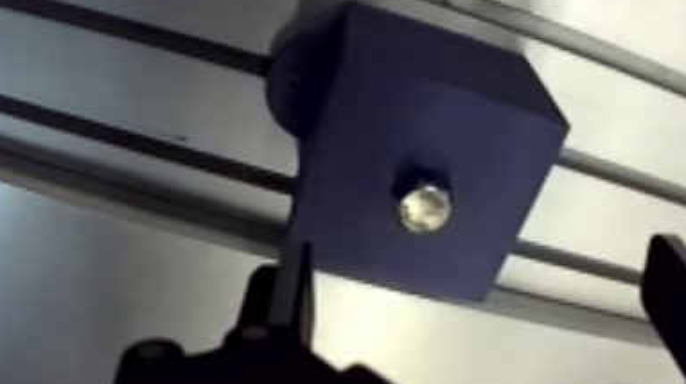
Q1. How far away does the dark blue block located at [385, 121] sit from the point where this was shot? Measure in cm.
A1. roughly 21 centimetres

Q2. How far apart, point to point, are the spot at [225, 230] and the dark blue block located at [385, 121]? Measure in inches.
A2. roughly 5 inches

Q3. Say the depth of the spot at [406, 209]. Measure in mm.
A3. roughly 214 millimetres

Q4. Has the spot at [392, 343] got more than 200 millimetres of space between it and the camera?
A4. yes

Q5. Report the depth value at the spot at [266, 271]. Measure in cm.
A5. roughly 16 centimetres

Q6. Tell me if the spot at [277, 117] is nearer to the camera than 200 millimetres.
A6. no

